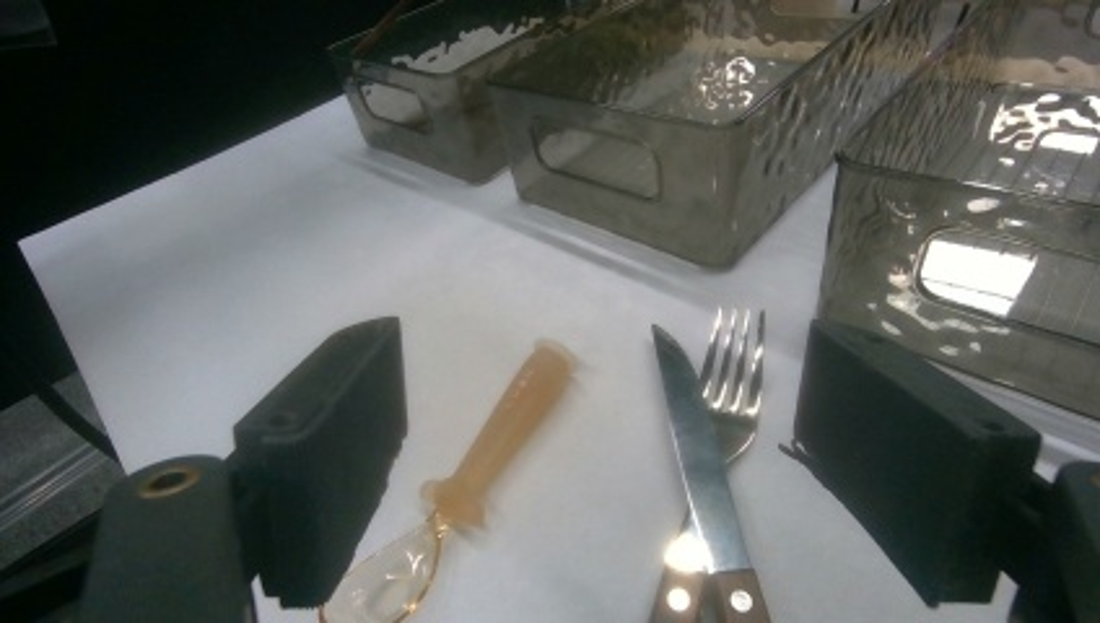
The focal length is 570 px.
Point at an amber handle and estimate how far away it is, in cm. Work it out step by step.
Location: (455, 494)
Endpoints: (443, 516), (571, 355)
Apparent span = √((571 - 443)² + (516 - 355)²) = 206 px
Actual span ≈ 8.0 cm
Depth = focal length · actual span / apparent span = 570 · 8.0 / 206 = 22.1 cm
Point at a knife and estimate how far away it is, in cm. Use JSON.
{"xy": [709, 577], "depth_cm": 16.5}
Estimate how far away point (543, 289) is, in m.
0.291
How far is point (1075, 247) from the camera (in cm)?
15.9
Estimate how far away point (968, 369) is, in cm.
20.4
